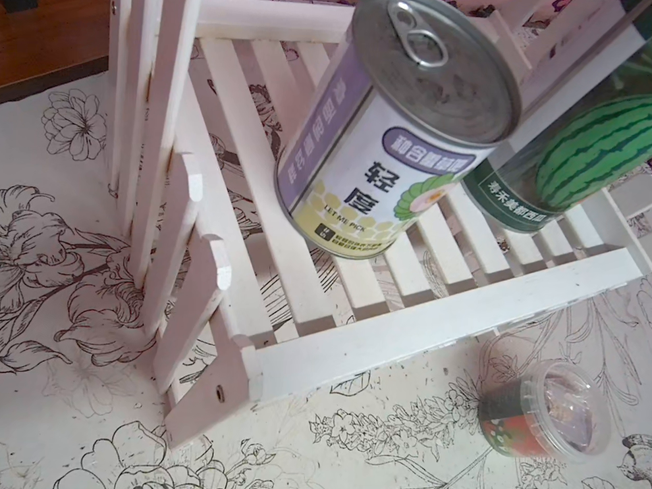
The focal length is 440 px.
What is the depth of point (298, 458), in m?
0.310
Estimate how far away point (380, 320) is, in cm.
20.1
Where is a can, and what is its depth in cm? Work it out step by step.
Location: (416, 101)
Edge pixels: (316, 93), (471, 168)
Span in the image = sqrt((471 - 316)^2 + (168 - 93)^2) = 172 px
Actual span ≈ 6.7 cm
Distance from the camera = focal length * actual span / span in the image = 440 * 6.7 / 172 = 17.1 cm
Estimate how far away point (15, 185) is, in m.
0.318
